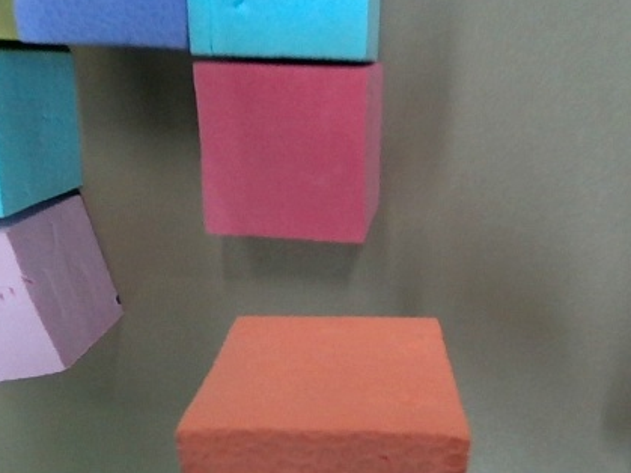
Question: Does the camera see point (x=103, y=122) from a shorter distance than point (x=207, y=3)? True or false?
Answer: False.

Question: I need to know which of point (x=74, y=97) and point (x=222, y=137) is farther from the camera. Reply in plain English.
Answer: Of point (x=74, y=97) and point (x=222, y=137), the camera is farther from point (x=74, y=97).

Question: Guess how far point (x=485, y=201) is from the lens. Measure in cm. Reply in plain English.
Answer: The camera is separated from point (x=485, y=201) by 25.5 centimetres.

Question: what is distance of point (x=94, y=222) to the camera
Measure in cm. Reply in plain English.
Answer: Point (x=94, y=222) has a depth from the camera of 29.2 centimetres.

